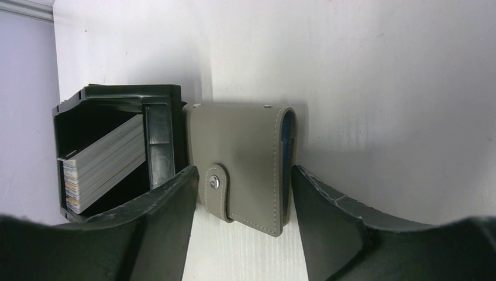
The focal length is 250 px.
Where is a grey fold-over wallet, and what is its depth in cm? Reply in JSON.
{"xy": [241, 134], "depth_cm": 15.7}
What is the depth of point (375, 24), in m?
0.118
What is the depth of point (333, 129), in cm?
13.6
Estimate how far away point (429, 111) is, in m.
0.106
